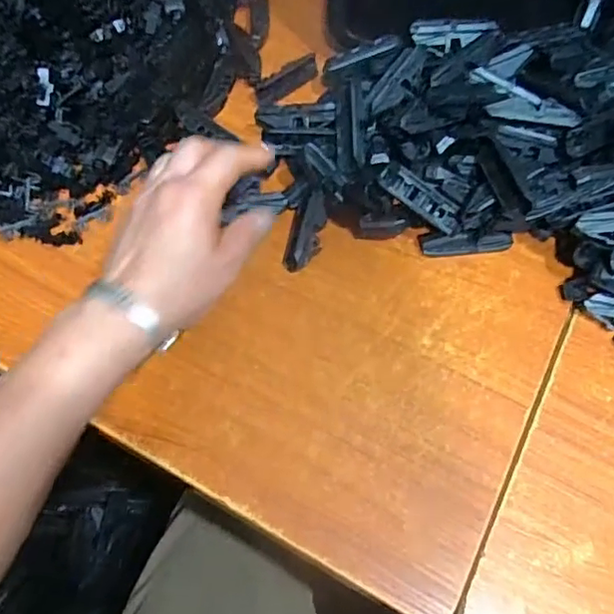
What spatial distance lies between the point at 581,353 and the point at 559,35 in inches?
11.09

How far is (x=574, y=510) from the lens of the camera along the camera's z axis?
37.5 centimetres

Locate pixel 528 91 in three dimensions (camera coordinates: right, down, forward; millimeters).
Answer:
(178, -173, 466)

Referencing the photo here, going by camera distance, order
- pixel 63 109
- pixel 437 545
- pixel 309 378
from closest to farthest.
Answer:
pixel 437 545
pixel 309 378
pixel 63 109

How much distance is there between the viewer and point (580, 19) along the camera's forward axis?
21.99 inches

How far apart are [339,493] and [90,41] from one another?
1.315 feet

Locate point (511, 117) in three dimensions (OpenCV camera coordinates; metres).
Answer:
(0.155, -0.144, 0.441)

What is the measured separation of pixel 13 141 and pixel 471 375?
0.40 meters

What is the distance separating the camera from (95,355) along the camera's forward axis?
0.30m

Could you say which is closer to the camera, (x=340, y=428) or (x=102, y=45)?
(x=340, y=428)

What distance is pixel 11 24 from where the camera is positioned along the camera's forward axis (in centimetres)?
45.6

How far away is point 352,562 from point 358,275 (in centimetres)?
20.5

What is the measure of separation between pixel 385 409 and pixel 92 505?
1.302 feet

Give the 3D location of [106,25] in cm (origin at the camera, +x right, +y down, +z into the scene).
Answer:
(-16.4, -23.0, 47.5)

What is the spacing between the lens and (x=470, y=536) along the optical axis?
14.34 inches

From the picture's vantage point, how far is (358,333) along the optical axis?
428mm

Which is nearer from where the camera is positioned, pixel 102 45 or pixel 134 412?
pixel 134 412

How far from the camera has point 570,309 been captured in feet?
1.46

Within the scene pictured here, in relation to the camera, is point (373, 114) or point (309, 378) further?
point (373, 114)

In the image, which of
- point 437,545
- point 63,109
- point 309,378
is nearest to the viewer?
point 437,545

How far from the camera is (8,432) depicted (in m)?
0.28

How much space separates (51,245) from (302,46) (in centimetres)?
31.6

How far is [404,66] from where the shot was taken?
0.47 meters
